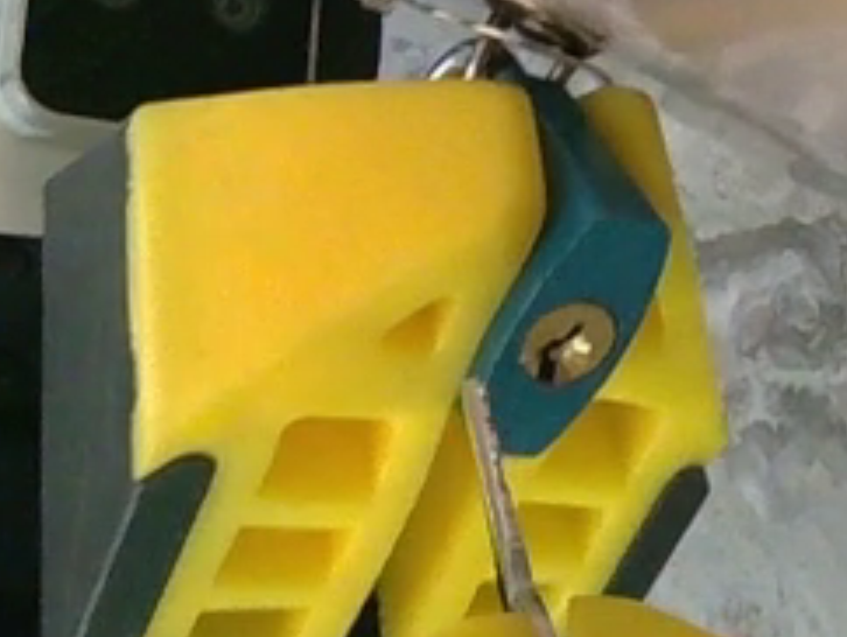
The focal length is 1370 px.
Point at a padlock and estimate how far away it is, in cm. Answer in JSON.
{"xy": [586, 278], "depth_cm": 11.1}
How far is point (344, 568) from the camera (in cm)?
12.4
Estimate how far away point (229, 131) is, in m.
0.118
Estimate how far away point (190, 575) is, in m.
0.117
